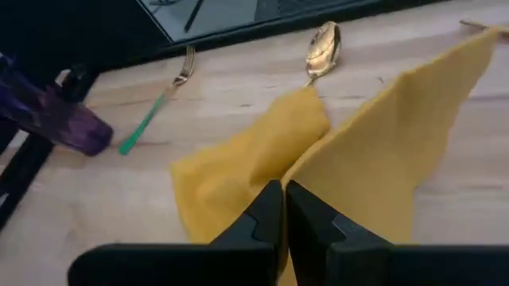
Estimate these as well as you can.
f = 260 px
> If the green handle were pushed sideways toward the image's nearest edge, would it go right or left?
left
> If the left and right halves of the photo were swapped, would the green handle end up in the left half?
no
